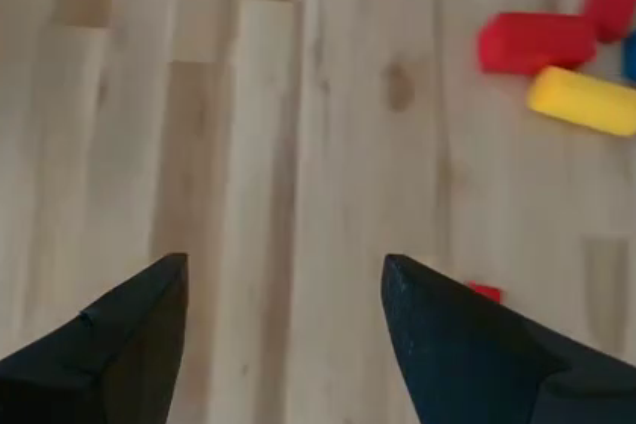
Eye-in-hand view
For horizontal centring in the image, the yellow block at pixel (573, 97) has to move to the left.
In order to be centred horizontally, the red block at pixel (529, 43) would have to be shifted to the left.
